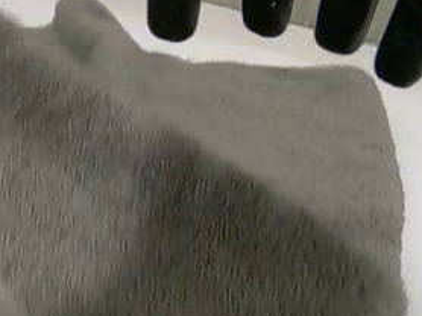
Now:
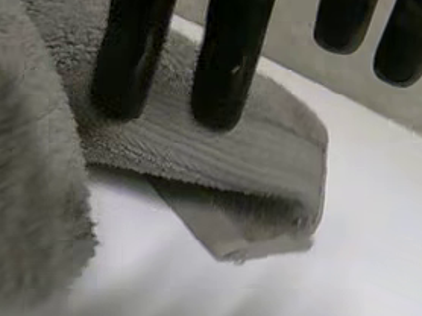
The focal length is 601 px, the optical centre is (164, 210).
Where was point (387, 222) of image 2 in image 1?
out of view
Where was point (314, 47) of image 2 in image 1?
out of view
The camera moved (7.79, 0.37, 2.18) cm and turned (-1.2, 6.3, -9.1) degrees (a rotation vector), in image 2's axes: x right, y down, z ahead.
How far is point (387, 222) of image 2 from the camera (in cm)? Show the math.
In image 1: out of view, so can't triangulate
Depth by eye: about 43.5 cm
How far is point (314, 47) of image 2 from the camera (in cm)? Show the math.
In image 1: out of view, so can't triangulate
Depth by eye: about 65.7 cm
